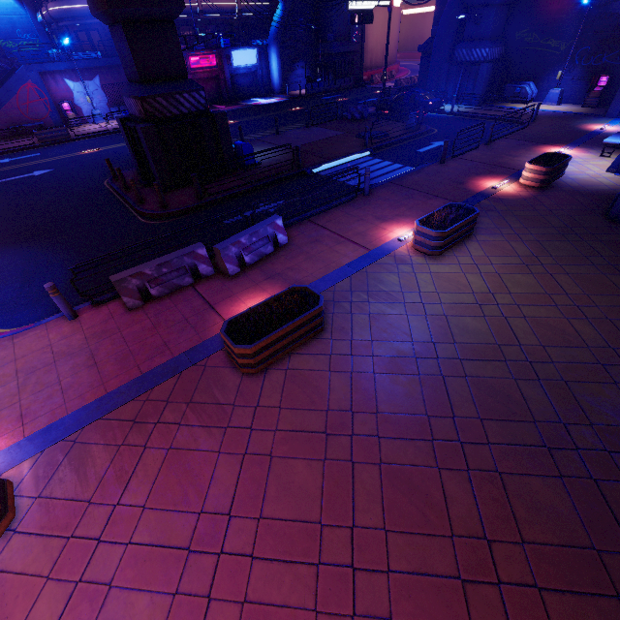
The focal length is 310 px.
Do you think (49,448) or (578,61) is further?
(578,61)

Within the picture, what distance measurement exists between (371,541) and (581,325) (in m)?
6.50

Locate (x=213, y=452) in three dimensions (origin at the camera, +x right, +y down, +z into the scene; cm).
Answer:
(-162, 239, 520)

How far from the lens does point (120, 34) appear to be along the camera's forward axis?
40.5 ft

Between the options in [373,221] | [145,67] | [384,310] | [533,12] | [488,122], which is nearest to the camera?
[384,310]

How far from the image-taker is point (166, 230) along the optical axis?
12.1 metres

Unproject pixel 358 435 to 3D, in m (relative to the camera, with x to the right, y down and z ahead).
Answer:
(0.83, 2.14, 5.29)

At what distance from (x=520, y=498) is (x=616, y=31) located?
32619mm

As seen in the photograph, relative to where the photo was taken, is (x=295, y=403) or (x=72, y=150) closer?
(x=295, y=403)

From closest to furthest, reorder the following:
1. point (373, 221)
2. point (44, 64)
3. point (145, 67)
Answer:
point (373, 221) → point (145, 67) → point (44, 64)

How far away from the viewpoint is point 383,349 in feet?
21.9

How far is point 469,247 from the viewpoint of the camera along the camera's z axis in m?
9.54

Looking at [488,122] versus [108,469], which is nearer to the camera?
[108,469]

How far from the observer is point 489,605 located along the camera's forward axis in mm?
3652

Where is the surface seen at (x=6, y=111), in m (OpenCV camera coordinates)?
(-25.73, -16.79, 26.27)

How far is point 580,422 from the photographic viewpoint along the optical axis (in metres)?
5.23

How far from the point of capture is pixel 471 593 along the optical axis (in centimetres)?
374

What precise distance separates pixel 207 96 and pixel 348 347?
40.8m

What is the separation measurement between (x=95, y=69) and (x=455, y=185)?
34614 millimetres

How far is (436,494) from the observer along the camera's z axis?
455 centimetres

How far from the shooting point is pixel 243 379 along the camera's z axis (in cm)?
629

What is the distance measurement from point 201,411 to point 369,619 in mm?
3898

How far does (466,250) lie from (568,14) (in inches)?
1075
